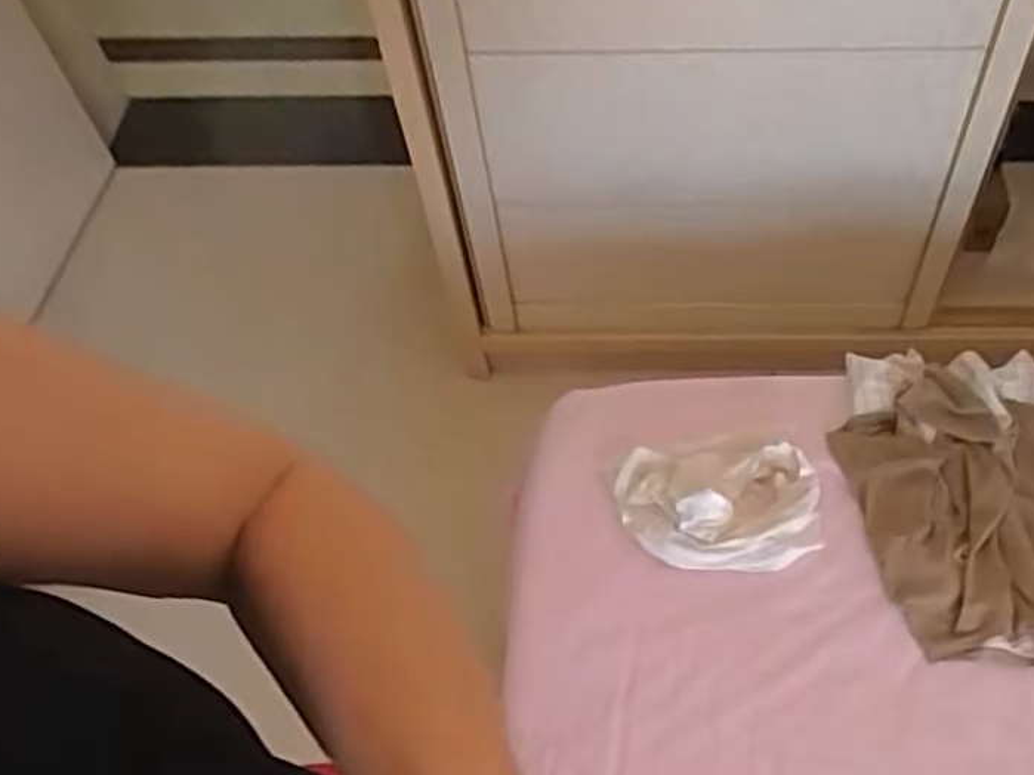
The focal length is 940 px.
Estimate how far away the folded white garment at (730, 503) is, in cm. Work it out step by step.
Opposite edges: (616, 508), (820, 499)
True size ≈ 22.6 cm
Apparent size = √((820 − 616)² + (508 − 499)²) = 204 px
Depth = focal length × true size ÷ apparent size = 940 × 22.6 ÷ 204 = 104.1 cm
